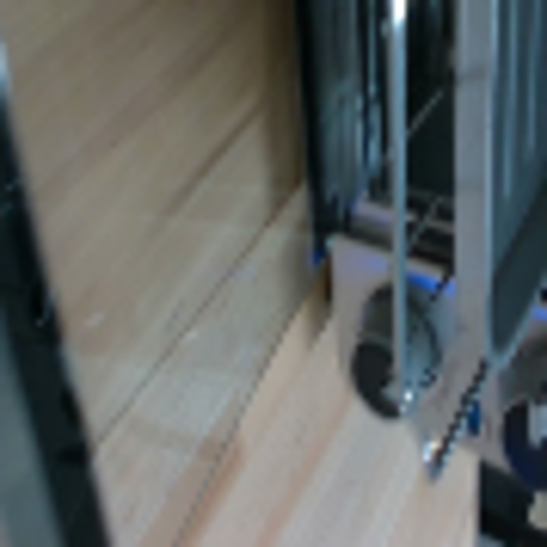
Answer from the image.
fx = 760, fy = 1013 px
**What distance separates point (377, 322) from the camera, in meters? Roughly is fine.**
0.32 meters.

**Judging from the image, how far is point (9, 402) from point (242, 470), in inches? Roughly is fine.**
7 inches.

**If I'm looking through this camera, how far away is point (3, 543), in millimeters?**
169 millimeters.

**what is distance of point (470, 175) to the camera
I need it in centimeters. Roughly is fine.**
22 centimeters.

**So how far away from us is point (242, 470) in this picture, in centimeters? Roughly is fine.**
34 centimeters.

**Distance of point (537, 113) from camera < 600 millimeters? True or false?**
True.

